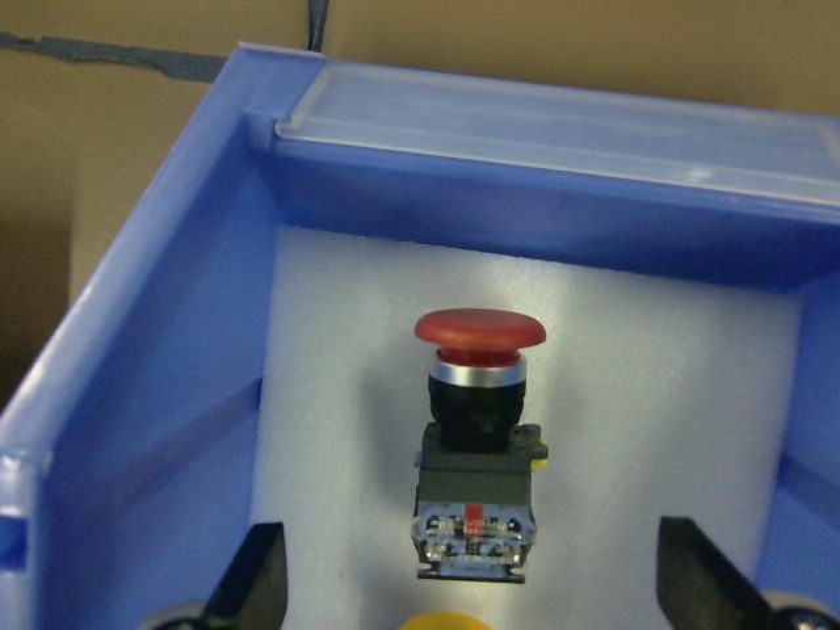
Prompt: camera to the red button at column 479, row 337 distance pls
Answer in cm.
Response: 17.0

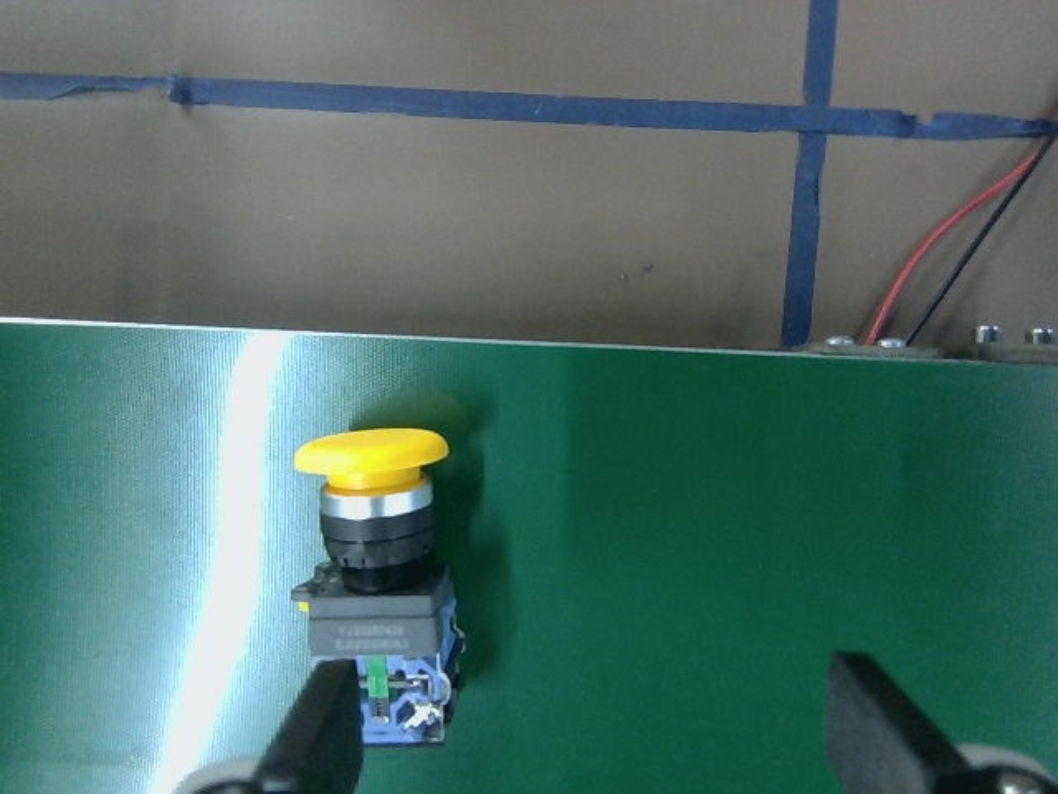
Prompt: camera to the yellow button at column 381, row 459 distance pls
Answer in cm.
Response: 19.7

